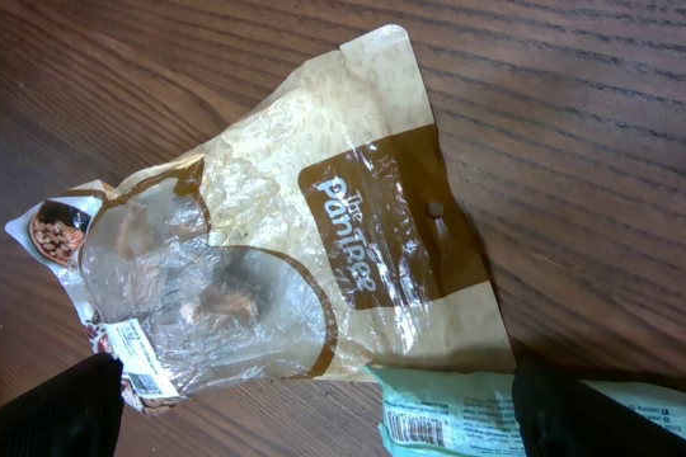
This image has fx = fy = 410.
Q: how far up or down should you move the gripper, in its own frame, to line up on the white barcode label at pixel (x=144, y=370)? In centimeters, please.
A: Move the gripper 8.9 cm down.
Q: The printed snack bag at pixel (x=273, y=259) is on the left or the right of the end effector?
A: Should be left.
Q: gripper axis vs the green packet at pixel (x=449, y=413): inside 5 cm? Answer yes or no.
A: No.
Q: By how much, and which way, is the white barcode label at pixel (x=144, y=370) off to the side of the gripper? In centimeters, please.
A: Looks like 9.8 cm to the left.
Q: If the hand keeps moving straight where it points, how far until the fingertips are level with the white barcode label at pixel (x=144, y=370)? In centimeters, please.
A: Looks like 9.4 cm.
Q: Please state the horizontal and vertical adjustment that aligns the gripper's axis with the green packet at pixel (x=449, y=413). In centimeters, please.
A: To center the green packet at pixel (x=449, y=413) on the tool axis, the gripper moves 4.8 cm to the right and 6.4 cm down.
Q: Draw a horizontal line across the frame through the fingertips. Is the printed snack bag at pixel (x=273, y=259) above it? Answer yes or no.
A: Yes.
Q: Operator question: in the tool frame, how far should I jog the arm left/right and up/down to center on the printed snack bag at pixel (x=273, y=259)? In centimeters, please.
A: It's 2.6 cm to the left and 2.3 cm down in the gripper's frame.
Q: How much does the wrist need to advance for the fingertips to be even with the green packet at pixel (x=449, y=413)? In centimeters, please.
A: 4.6 cm from the fingertips.
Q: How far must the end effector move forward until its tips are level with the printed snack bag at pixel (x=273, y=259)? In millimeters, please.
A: 98 mm ahead.
